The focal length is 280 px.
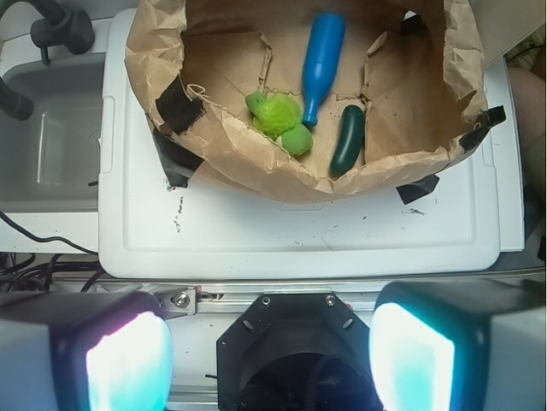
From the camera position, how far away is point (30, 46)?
0.31m

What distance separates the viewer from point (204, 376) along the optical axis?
0.888 ft

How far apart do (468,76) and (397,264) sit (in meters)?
0.17

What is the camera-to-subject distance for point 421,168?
158mm

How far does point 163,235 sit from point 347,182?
0.20m

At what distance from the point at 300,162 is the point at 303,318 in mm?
146

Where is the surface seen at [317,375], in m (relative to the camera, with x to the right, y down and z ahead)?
(0.040, 0.113, 0.189)

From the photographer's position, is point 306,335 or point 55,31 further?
point 55,31

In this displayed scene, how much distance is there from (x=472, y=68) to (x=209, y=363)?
0.33m

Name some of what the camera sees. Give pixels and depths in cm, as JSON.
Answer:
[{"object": "paper-bag wall", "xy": [283, 175], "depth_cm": 15.5}, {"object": "plastic pickle", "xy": [349, 139], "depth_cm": 25.9}]

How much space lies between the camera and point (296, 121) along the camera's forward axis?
0.818 ft

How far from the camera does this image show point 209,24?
0.924 ft

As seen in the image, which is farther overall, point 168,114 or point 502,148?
point 502,148

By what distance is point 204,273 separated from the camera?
27.5 cm

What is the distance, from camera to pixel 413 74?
0.27 meters

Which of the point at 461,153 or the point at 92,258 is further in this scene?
the point at 92,258

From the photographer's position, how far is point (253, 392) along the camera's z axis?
0.20 m

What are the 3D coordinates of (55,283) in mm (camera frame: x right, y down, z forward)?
(-218, 79, 286)
